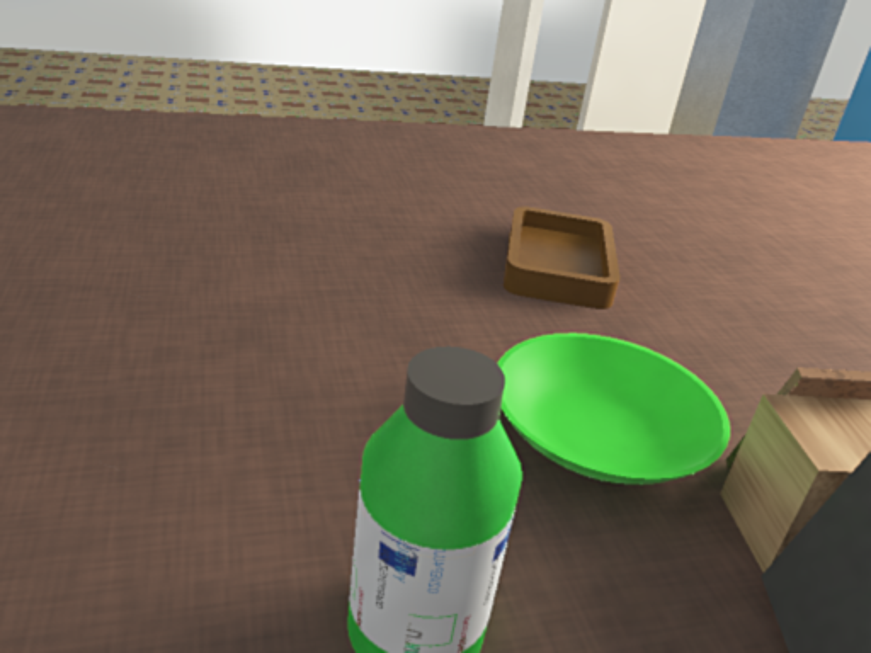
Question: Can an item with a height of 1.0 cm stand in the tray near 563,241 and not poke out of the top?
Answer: Yes.

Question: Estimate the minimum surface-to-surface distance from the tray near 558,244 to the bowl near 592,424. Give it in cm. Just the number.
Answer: 8.1

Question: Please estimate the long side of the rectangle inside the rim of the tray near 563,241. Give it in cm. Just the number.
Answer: 10.1

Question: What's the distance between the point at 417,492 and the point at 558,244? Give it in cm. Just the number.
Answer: 39.5

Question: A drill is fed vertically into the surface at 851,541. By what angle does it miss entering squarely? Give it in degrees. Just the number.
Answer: 77

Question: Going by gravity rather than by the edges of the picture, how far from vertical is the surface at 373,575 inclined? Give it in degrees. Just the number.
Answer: 0

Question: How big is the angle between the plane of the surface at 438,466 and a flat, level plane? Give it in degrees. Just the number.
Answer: 61

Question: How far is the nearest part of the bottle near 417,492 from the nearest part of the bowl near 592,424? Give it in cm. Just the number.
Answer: 7.0

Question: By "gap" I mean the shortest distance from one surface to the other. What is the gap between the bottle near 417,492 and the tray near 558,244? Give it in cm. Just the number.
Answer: 25.3

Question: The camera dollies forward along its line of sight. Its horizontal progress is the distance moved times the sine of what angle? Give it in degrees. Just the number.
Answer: 59

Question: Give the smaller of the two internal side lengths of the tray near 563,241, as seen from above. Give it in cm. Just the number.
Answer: 6.4

